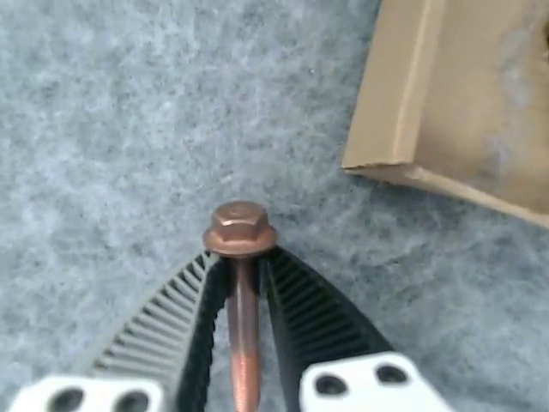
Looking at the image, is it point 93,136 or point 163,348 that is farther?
point 93,136

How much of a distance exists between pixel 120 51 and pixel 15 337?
0.323 ft

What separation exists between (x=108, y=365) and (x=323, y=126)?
0.304 ft

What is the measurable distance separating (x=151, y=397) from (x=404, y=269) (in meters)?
0.094

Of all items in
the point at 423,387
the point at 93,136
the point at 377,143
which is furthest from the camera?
the point at 93,136

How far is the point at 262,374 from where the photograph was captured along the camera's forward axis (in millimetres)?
131

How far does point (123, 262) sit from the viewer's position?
0.416 feet

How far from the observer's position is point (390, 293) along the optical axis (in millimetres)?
134

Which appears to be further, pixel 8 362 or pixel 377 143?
pixel 8 362

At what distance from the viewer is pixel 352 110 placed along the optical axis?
0.425 feet

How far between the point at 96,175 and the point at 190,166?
3.0 cm

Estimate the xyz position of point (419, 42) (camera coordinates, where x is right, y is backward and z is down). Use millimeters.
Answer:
(33, -88, -38)

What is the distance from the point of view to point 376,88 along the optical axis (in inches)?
4.31

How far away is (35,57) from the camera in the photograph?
0.121 metres

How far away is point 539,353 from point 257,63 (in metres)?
0.143

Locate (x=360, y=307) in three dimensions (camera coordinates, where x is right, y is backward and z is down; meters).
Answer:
(0.030, -0.133, 0.034)

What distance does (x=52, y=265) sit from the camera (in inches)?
4.93

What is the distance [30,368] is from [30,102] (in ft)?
0.282

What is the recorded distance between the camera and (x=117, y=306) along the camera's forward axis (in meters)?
0.128

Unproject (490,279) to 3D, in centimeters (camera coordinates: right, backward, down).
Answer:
(7.6, -13.7, 2.5)

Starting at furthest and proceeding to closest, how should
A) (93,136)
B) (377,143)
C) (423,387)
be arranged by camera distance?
(93,136) > (377,143) > (423,387)

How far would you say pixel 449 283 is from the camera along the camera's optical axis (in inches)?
5.34

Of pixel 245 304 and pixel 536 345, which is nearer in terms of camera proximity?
pixel 245 304
